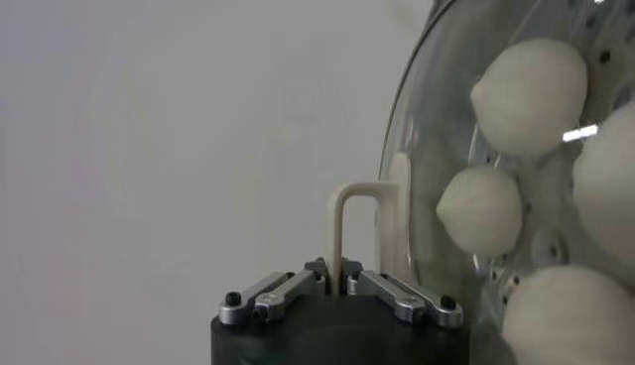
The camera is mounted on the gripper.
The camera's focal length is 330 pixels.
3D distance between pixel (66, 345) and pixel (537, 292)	54.4 centimeters.
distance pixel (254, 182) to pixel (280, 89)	15.1 centimeters.
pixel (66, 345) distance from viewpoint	42.9 centimeters.
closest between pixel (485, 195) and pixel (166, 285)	Pixel (485, 195).
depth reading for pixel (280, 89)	51.2 centimeters.
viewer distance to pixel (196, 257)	46.3 centimeters.
